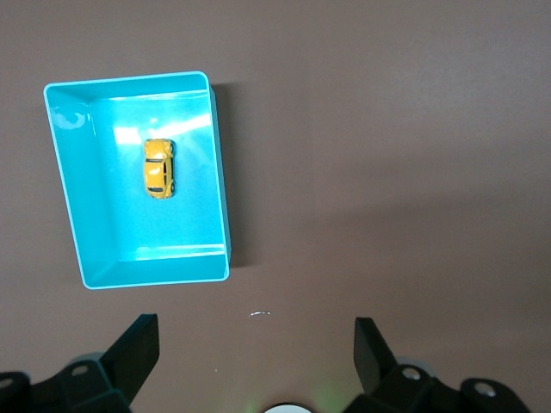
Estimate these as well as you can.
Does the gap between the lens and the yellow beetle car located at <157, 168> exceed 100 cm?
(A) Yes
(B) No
(B)
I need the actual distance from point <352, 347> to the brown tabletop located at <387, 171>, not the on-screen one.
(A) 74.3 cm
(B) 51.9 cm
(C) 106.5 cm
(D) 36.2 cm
(D)
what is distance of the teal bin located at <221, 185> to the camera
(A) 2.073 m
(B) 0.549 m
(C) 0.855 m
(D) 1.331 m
(B)
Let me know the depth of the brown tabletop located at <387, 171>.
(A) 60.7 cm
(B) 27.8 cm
(A)
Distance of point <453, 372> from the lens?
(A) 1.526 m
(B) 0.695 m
(B)
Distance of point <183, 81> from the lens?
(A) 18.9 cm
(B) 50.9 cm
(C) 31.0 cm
(B)
